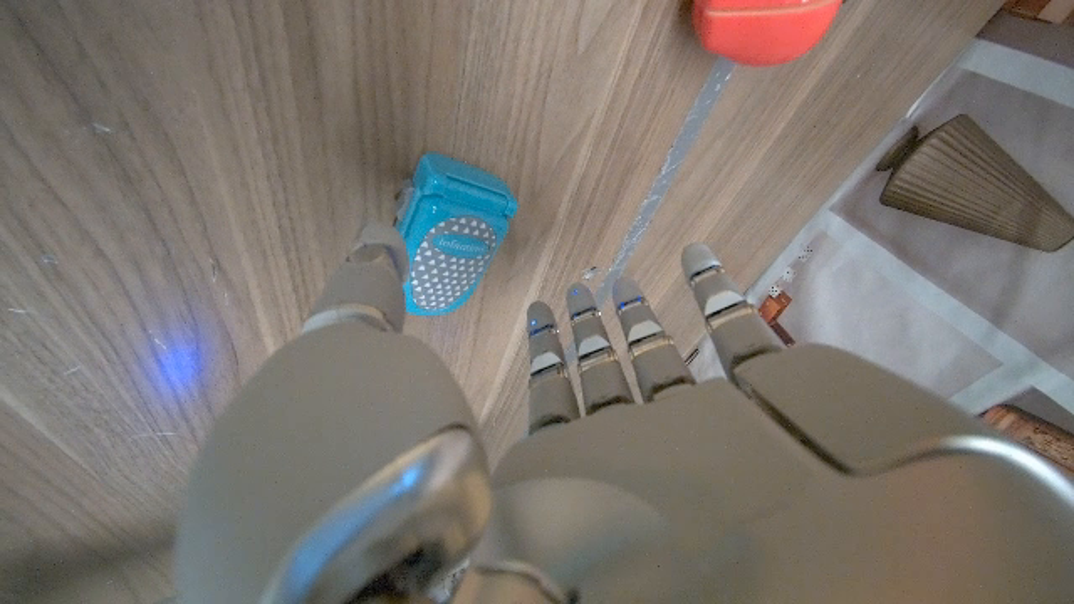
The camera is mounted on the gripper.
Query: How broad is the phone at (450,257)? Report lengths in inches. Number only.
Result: 1.9
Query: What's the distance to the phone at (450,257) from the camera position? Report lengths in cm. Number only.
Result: 18.8
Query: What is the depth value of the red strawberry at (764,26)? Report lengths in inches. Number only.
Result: 6.2
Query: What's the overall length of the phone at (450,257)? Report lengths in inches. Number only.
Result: 3.1
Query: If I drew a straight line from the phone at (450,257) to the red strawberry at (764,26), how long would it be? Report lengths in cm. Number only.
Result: 16.7
